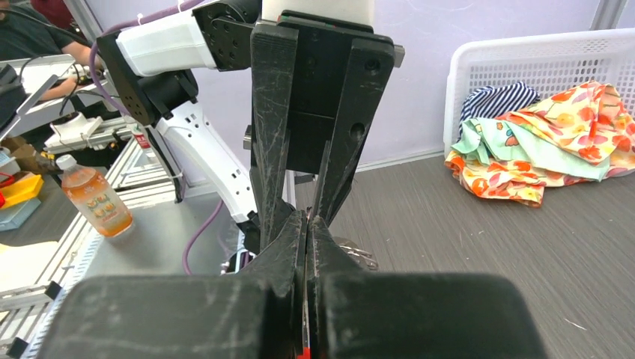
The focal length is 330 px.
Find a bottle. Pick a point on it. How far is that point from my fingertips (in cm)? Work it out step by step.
Where the fingertips would meet: at (306, 222), depth ≈ 14.9 cm
Bottle: at (87, 188), depth ≈ 66.9 cm
Ahead = object depth − fingertip depth = 66.9 − 14.9 = 52.0 cm
Right of the fingertips ≈ -46.9 cm
Down from the fingertips ≈ -0.7 cm
Distance = √(ahead² + right² + down²) = √(52.0² + (-46.9)² + (-0.7)²) = 70.0 cm
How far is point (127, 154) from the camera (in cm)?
106.2
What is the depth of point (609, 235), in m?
0.532
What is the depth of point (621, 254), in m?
0.503
